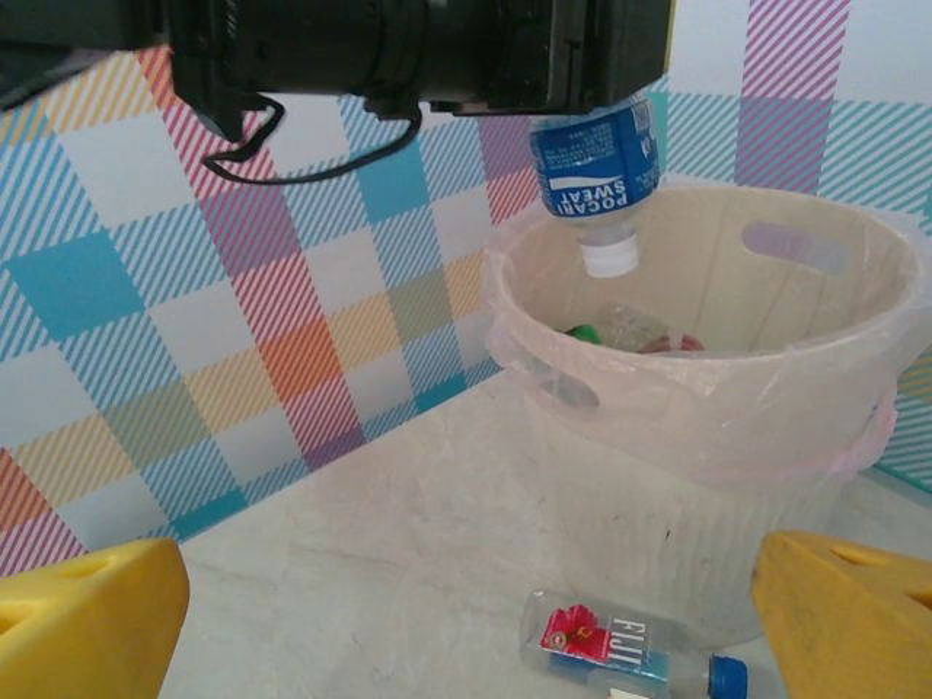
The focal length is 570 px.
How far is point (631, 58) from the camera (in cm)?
22.5
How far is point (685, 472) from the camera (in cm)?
33.0
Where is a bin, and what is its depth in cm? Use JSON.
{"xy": [677, 457], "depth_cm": 32.3}
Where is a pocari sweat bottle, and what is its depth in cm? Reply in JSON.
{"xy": [597, 160], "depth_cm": 27.6}
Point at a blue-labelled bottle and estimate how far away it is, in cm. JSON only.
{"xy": [597, 644], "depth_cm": 42.1}
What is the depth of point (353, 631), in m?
0.518
